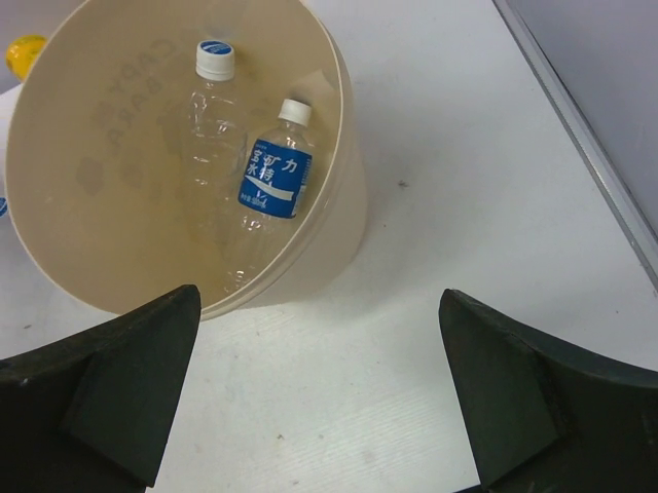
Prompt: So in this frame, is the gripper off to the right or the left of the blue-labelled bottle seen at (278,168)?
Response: Right.

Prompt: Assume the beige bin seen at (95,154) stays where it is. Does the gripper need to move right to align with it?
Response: No.

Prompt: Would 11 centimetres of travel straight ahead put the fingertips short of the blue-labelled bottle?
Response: Yes.

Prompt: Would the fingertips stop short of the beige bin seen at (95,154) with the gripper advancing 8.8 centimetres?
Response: Yes.

